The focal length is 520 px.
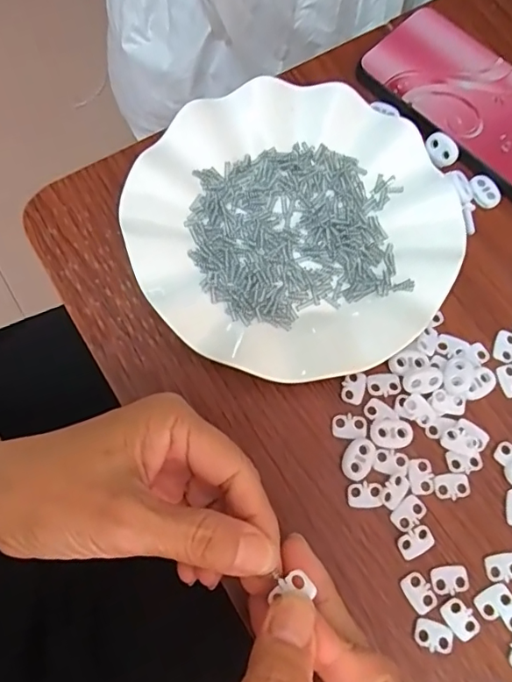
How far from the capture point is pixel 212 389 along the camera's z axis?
29.1 centimetres

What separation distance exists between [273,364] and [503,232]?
17.4cm

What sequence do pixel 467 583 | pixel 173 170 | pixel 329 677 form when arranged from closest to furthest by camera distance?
pixel 329 677 < pixel 467 583 < pixel 173 170

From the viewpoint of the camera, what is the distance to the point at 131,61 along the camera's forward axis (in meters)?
0.691

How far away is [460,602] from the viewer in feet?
0.860

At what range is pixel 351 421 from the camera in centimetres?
28.7

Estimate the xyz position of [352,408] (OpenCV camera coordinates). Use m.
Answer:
(0.054, 0.037, 0.289)

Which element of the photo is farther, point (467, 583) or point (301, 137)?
point (301, 137)

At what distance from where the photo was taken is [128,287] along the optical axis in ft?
1.011

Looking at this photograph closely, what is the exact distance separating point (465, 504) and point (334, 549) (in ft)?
0.244

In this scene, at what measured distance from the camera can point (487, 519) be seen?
10.86 inches

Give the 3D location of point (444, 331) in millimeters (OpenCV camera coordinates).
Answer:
(110, -5, 304)

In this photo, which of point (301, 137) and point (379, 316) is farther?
point (301, 137)

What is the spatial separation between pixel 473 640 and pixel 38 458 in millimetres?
224

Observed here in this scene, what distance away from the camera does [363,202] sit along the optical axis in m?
0.322

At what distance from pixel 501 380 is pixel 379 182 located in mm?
138

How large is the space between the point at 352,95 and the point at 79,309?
0.691 feet

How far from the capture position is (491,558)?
27.0 cm

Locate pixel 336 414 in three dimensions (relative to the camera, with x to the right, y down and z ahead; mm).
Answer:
(44, 40, 289)

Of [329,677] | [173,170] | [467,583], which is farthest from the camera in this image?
[173,170]

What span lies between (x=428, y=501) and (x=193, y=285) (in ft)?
0.567

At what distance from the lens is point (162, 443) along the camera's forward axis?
0.213m

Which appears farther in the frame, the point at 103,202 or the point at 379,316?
the point at 103,202
